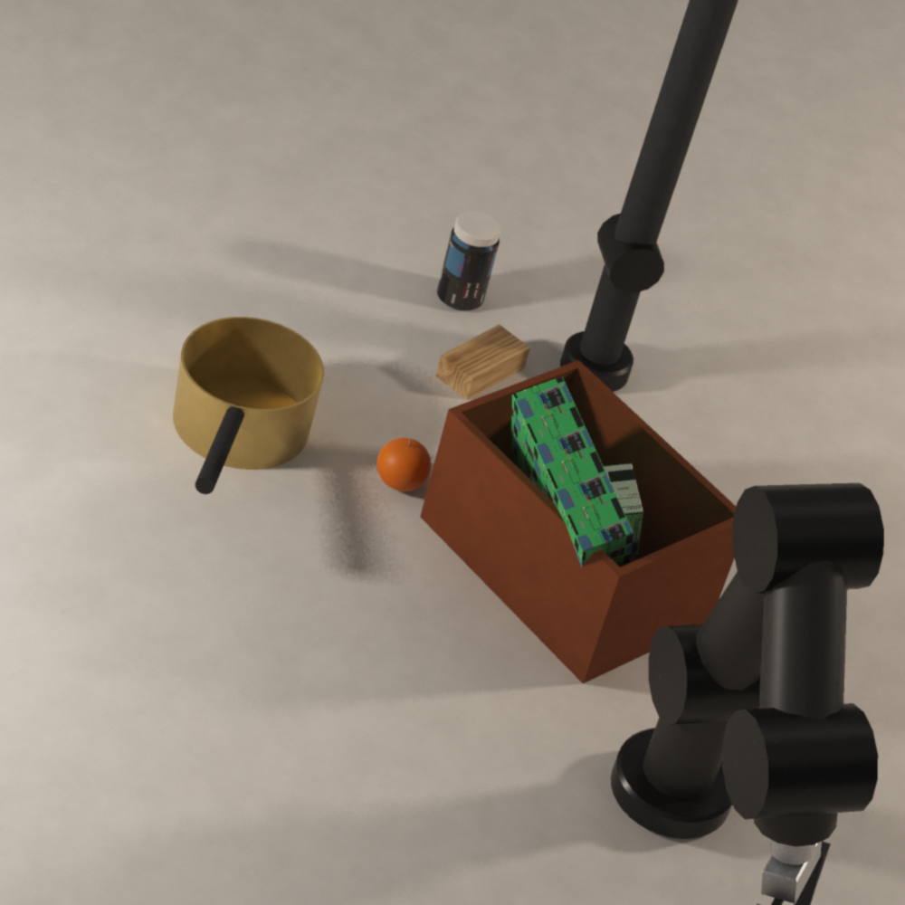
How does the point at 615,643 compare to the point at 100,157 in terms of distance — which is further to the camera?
the point at 100,157

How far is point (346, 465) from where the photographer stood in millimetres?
3077

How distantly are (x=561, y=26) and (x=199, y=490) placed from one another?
1355mm

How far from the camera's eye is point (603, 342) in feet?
10.633

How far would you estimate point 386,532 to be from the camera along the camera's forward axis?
3.005 meters

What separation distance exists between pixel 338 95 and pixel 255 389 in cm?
67.6

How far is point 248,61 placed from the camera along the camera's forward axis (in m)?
3.675

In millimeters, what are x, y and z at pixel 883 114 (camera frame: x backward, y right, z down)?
(-3914, 653, -512)

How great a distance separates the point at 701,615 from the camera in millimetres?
2971

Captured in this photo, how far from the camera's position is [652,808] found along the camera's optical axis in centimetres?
272.1

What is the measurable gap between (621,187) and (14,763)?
1.387 m

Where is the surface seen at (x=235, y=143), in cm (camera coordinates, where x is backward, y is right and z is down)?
(-352.1, -29.5, -42.1)

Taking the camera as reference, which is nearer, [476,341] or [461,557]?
[461,557]

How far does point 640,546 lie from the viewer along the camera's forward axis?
3039 mm

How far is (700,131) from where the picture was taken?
377.6 cm

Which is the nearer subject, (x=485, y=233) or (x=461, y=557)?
(x=461, y=557)

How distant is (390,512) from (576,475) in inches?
11.86
